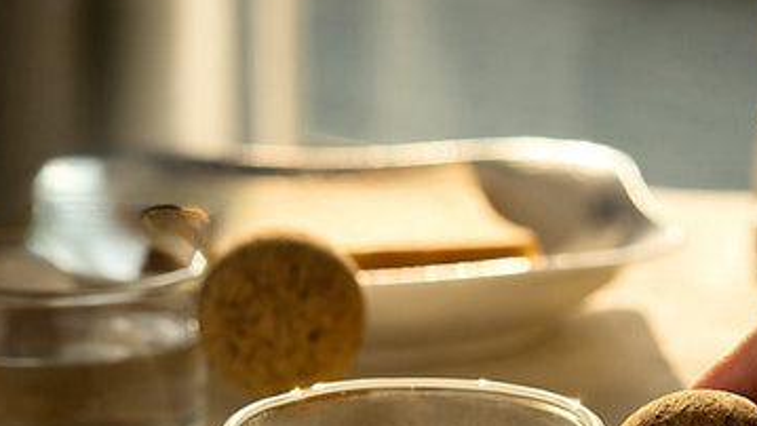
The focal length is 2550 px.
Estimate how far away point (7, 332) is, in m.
0.590
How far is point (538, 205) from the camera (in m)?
0.772
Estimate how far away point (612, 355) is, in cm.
70.6
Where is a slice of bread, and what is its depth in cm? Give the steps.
Pixel: (384, 216)
Opposite edges: (233, 203), (532, 233)
Apparent span = sqrt((532 - 233)^2 + (233 - 203)^2) = 301 px
True span: about 9.1 cm
Depth = focal length * true span / apparent span = 2550 * 9.1 / 301 = 77.1 cm
